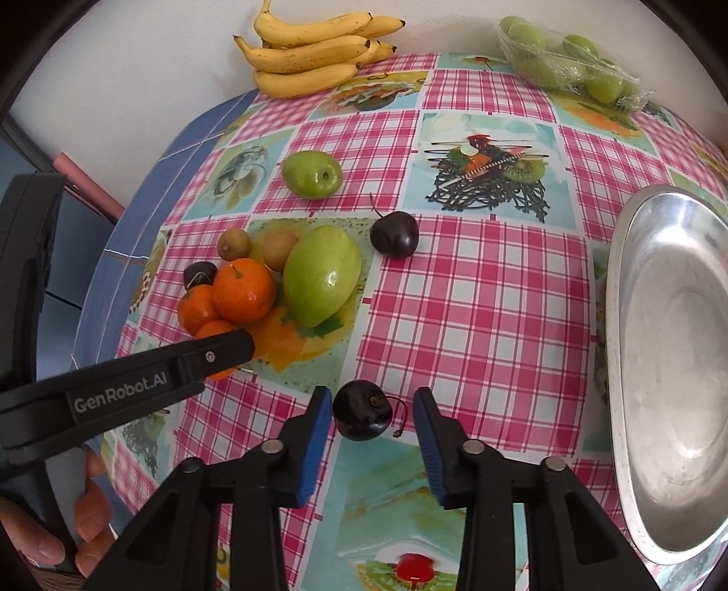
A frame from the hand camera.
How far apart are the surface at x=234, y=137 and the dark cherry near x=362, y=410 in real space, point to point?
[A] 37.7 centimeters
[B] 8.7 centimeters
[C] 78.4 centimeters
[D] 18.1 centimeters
A
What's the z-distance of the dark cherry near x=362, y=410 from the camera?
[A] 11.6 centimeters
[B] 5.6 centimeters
A
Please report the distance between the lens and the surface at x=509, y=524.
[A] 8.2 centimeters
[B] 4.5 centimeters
B
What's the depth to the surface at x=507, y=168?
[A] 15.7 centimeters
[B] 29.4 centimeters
A
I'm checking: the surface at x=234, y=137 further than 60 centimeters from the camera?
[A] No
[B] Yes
A
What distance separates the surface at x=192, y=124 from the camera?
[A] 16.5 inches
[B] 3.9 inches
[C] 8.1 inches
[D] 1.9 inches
A
